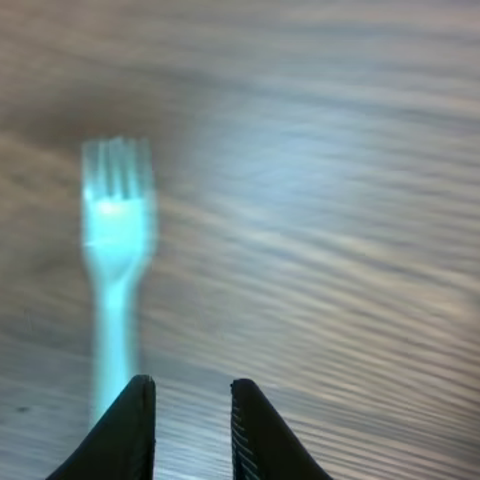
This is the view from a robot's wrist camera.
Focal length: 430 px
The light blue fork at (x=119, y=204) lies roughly 10.0 cm from the fingertips.
